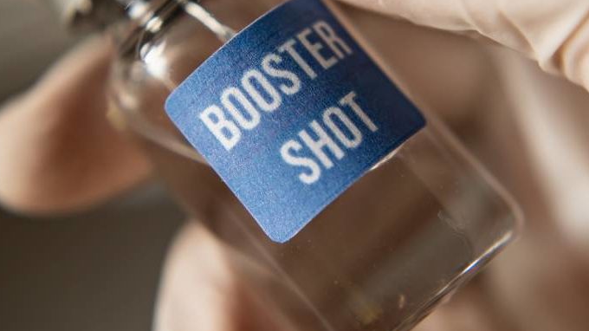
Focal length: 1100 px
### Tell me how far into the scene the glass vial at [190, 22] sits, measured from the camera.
Roughly 11.3 cm

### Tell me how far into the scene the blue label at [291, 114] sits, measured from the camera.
Roughly 10.5 cm

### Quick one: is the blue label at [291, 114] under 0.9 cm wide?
No

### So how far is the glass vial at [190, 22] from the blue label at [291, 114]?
Roughly 1.6 cm

